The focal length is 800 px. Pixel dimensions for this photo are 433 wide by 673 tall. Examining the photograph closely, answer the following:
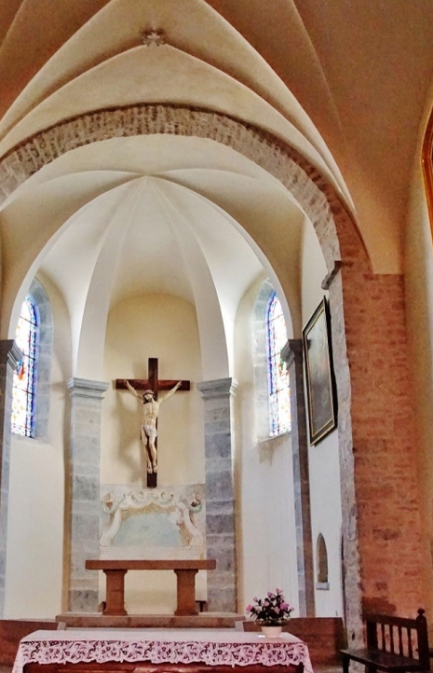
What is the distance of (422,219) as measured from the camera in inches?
399

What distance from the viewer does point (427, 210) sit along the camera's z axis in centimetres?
925

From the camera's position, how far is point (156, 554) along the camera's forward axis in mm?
15857

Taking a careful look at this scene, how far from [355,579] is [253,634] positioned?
3405 millimetres

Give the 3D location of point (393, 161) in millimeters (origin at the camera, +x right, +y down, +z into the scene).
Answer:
(2275, -2250, 10582)

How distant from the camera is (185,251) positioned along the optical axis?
1631 cm

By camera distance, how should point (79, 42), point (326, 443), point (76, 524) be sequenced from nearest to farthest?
1. point (79, 42)
2. point (326, 443)
3. point (76, 524)

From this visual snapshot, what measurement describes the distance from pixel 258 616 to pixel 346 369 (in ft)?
11.3

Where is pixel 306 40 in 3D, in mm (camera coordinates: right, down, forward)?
(1082, -3563, 9866)

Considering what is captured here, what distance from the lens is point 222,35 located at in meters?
10.2

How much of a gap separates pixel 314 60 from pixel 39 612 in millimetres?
10831

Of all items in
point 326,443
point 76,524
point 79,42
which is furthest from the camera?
point 76,524

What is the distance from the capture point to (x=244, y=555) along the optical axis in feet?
51.4

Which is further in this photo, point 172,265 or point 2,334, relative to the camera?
point 172,265

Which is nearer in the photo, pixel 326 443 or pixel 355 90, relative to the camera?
pixel 355 90

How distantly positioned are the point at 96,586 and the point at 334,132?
9.79 m

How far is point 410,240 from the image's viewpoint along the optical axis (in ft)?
34.8

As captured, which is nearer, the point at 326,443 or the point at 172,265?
the point at 326,443

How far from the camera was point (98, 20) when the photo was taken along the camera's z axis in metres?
9.92

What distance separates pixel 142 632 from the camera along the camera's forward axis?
22.0 ft

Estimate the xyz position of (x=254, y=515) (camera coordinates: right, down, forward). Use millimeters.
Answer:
(747, 3510, 15754)

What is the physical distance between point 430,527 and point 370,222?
13.2 feet

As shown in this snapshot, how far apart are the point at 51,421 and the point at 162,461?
2627 mm
